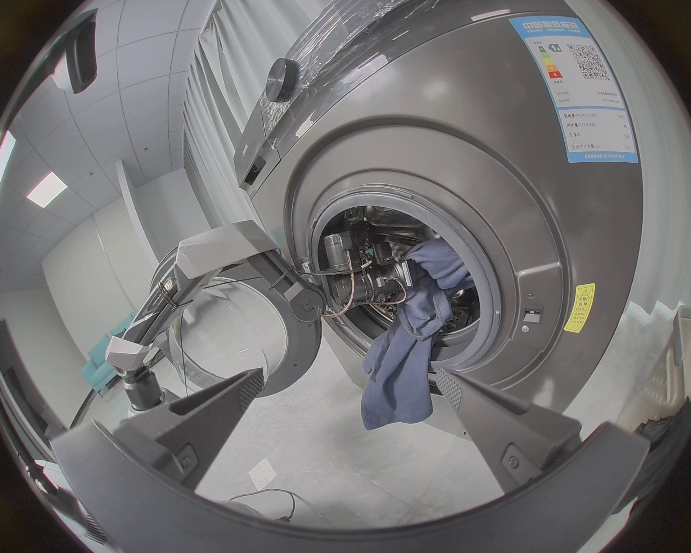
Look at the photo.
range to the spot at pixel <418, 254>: 253 millimeters
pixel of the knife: No knife in this image
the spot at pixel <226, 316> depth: 371 millimeters
